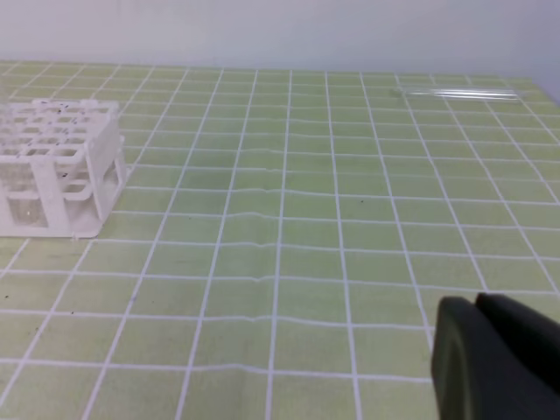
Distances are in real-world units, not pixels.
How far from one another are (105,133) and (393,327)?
258mm

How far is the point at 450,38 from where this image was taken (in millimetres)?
718

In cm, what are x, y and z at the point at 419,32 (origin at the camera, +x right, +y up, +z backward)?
(19.9, 25.7, -71.7)

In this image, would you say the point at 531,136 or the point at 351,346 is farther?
the point at 531,136

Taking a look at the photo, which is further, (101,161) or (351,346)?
(101,161)

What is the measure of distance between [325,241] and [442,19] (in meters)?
0.451

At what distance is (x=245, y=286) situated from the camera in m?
0.361

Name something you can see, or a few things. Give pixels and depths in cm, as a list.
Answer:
- holder (60, 166): 37.4 cm

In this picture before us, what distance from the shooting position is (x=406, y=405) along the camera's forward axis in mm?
285

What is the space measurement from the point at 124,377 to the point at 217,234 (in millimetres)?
143

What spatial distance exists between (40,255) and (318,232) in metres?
0.206

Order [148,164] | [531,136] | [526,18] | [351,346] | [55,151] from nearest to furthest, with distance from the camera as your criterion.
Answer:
[351,346], [55,151], [148,164], [531,136], [526,18]

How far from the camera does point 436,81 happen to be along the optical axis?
27.96 inches

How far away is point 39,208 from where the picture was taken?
0.388 m

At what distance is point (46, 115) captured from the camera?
0.427m

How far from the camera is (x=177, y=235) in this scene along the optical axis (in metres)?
0.409

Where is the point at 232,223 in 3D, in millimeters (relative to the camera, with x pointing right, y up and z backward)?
(-31, 1, -424)

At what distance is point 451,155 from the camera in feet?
1.742
